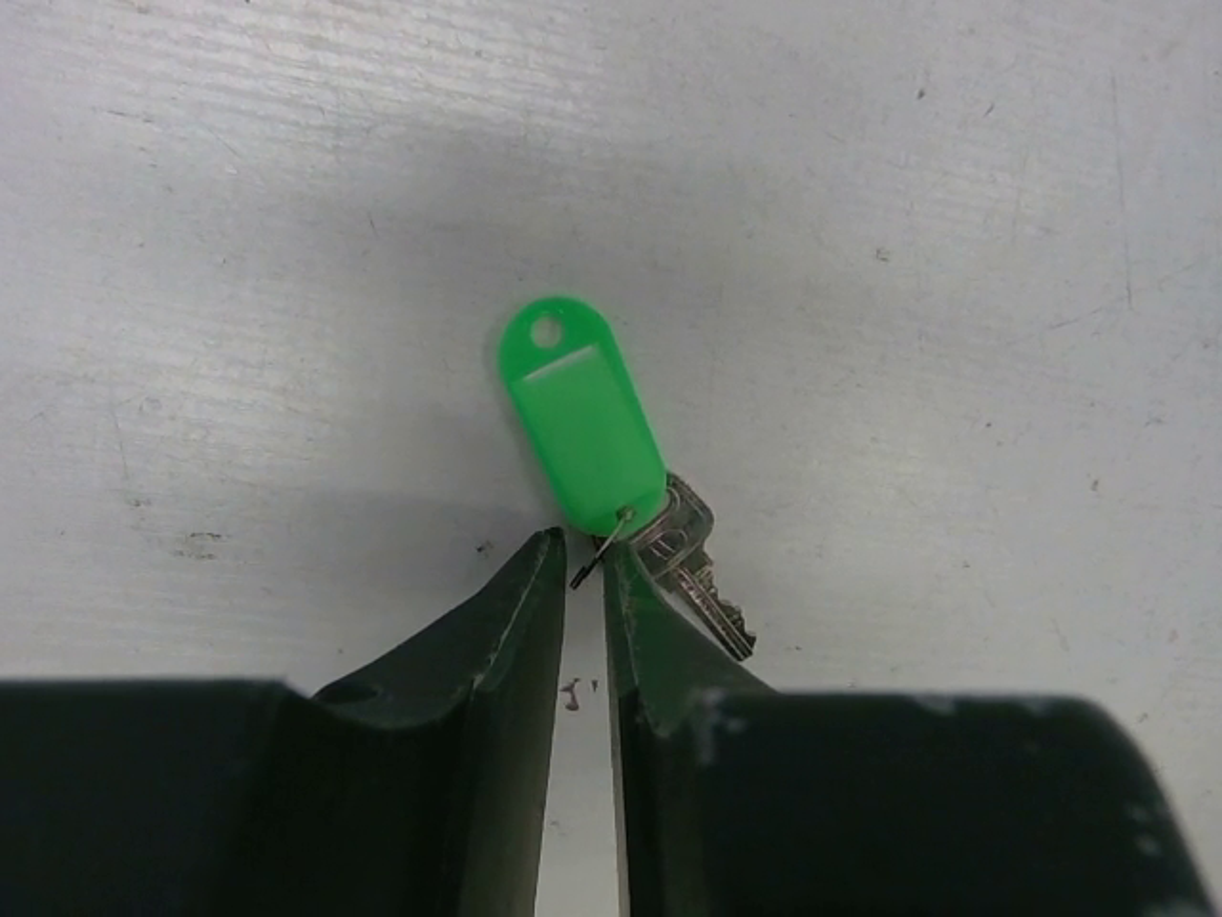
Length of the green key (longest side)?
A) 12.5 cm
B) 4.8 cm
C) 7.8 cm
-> B) 4.8 cm
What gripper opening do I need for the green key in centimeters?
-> 2.2 cm
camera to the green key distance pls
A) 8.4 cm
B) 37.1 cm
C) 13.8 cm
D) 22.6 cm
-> C) 13.8 cm
